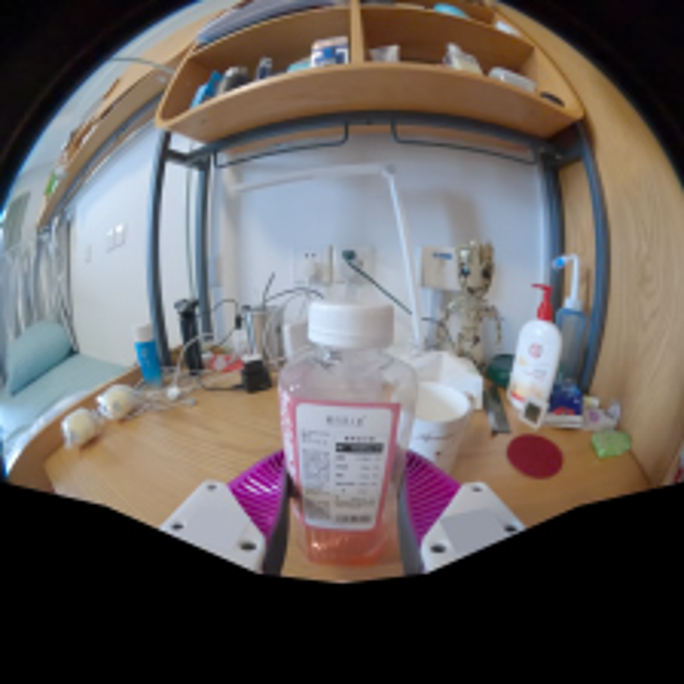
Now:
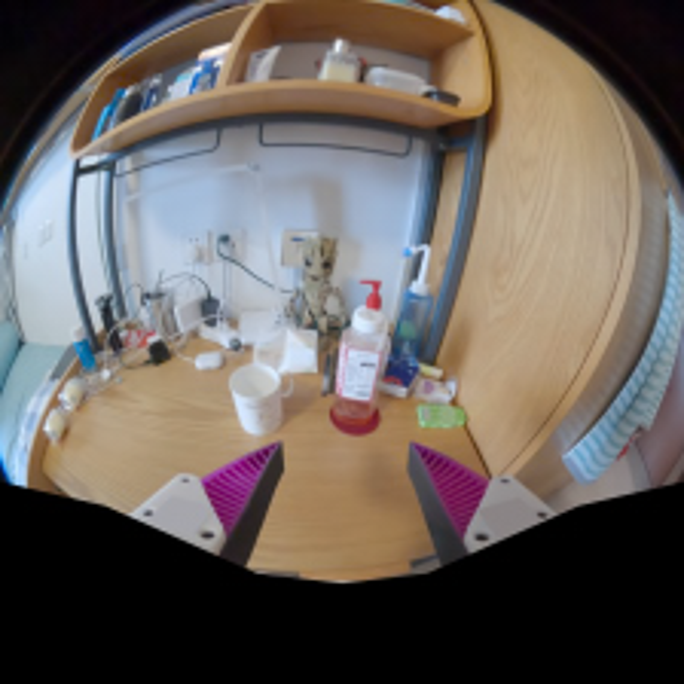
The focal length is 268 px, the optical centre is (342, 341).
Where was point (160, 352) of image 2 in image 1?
[258, 377]
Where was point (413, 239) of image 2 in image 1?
[547, 260]
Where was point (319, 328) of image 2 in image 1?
[473, 357]
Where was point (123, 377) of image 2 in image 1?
[199, 399]
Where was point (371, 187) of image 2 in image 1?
[502, 205]
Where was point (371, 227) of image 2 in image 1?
[508, 249]
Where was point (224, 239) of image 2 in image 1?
[349, 256]
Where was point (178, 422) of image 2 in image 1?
hidden
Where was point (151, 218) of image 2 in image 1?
[255, 227]
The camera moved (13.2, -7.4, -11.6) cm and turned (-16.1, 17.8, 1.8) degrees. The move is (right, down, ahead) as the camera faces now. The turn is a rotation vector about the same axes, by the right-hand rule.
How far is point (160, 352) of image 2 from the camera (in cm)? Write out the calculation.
In image 1: (258, 377)
Lens distortion: too large to triangulate
Depth ~ 48.6 cm
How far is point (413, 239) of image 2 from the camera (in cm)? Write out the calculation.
In image 1: (547, 260)
Lens distortion: too large to triangulate
Depth ~ 60.2 cm
